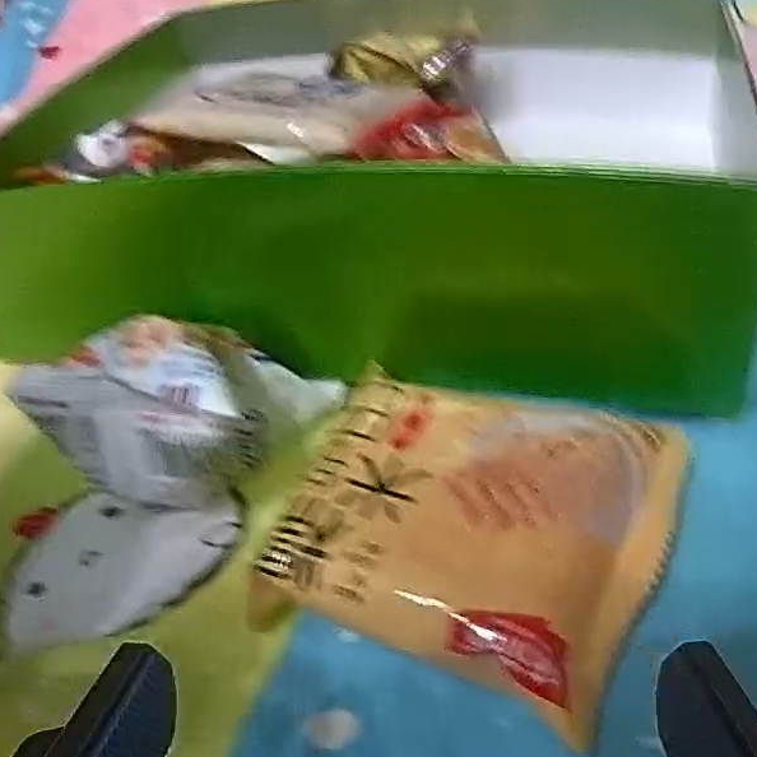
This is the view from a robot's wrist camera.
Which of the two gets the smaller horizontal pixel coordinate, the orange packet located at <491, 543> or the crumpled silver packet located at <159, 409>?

The crumpled silver packet

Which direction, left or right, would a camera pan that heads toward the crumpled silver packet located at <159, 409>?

Left

